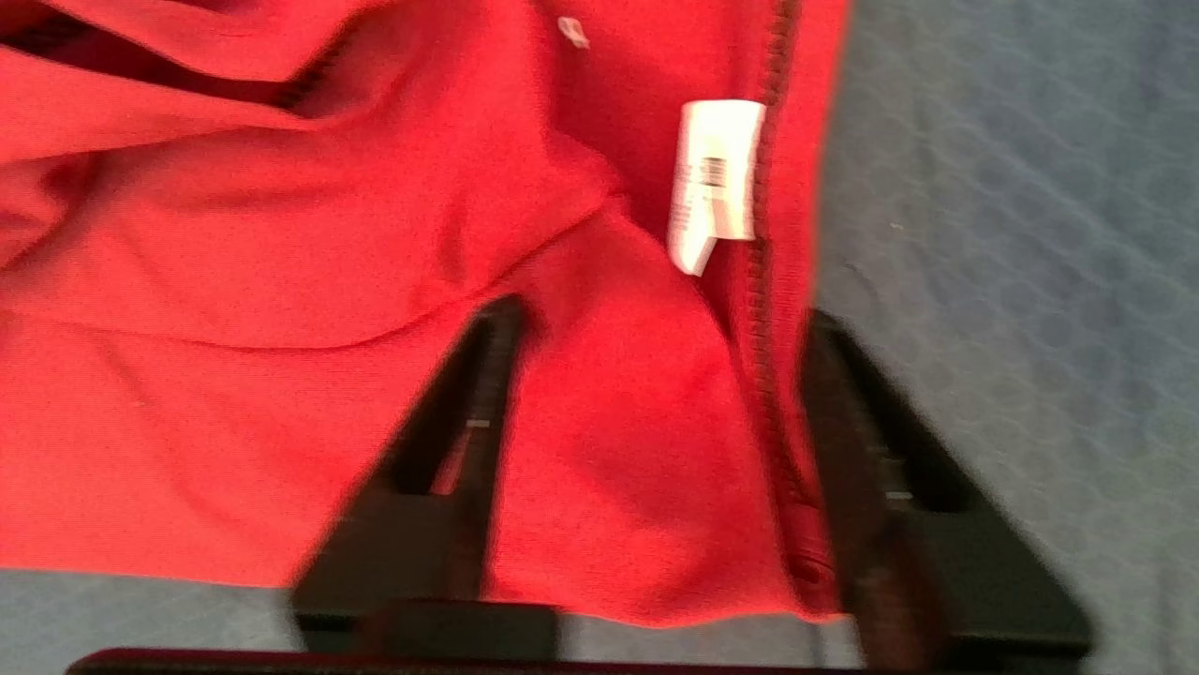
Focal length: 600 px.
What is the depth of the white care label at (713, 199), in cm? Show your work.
Actual size ≈ 2.8 cm
Edges: (709, 255), (722, 100)
Size in the image = √((722 - 709)² + (255 - 100)²) = 156 px
Depth = focal length × actual size / size in the image = 600 × 2.8 / 156 = 10.8 cm
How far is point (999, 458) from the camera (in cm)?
12.4
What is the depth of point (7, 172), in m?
0.123
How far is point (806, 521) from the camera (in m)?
0.121
